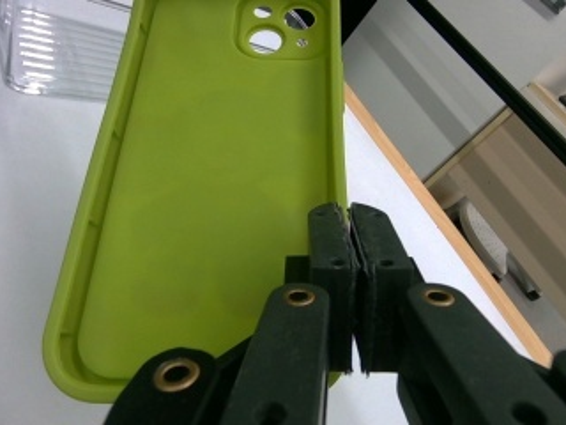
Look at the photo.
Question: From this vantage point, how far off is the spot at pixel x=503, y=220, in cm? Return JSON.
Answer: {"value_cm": 132.5}

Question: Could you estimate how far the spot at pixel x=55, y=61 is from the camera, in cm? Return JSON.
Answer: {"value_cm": 28.3}

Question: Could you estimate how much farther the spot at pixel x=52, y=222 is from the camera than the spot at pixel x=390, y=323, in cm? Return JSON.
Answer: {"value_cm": 13.5}

